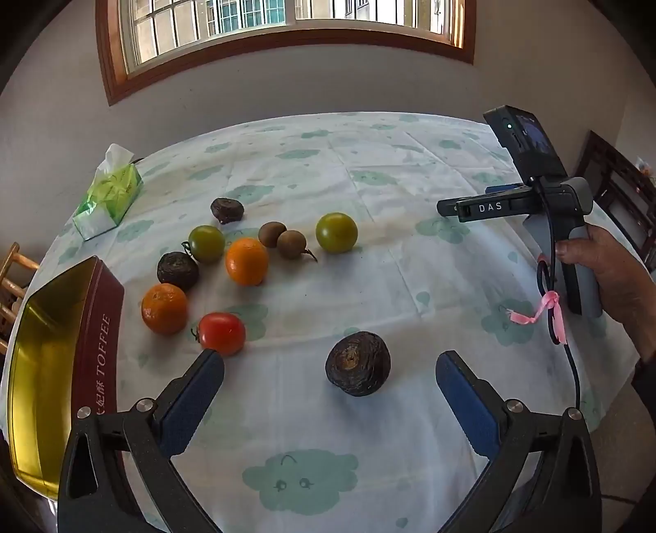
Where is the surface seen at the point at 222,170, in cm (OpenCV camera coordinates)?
(-20.7, -20.9, 42.8)

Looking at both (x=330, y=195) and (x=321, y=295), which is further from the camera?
(x=330, y=195)

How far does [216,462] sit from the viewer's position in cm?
12.6

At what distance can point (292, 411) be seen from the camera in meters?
0.15

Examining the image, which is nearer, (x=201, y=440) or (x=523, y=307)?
(x=201, y=440)

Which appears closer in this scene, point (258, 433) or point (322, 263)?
point (258, 433)

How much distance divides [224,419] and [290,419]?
4.9 cm

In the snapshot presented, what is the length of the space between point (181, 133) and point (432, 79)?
1.03 metres

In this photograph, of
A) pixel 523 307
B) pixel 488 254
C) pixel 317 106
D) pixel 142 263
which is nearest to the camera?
pixel 523 307

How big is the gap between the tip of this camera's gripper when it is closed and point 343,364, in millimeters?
27

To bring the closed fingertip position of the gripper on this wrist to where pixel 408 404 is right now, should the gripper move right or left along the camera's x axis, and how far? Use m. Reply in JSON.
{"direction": "right", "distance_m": 0.054}

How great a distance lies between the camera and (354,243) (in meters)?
0.24

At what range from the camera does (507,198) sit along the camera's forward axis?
7.25 inches

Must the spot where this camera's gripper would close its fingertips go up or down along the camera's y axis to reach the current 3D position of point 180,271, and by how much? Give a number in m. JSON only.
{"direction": "up", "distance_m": 0.041}

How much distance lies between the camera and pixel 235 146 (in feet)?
1.70

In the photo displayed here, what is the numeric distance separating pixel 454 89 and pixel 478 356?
114.0 centimetres

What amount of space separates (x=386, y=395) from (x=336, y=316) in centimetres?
7.5

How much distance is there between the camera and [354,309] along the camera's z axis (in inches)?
8.05

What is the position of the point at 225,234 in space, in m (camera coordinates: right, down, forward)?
(-0.127, -0.053, 0.286)

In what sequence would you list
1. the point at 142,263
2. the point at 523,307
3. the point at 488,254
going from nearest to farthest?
the point at 523,307
the point at 488,254
the point at 142,263

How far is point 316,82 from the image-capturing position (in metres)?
0.71

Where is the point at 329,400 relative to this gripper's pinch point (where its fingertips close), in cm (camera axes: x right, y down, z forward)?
(0.0, 4.8, 2.6)

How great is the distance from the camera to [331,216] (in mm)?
236

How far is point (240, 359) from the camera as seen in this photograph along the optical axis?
18.0 cm

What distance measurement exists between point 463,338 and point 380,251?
0.378ft

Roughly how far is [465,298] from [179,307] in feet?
0.82

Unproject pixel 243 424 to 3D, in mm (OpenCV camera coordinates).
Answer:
(-60, 101, 146)
